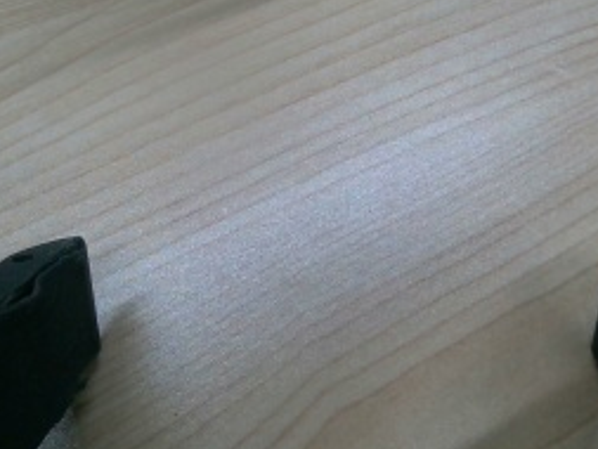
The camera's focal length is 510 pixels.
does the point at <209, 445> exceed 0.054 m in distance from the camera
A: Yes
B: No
A: Yes
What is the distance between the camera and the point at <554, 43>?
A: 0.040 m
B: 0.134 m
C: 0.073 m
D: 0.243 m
B: 0.134 m
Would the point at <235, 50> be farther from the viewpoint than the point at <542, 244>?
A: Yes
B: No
A: Yes
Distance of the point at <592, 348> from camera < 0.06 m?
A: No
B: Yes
A: No
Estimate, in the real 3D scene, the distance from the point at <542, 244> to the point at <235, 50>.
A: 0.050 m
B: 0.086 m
B: 0.086 m
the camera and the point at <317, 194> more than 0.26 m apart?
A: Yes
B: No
B: No
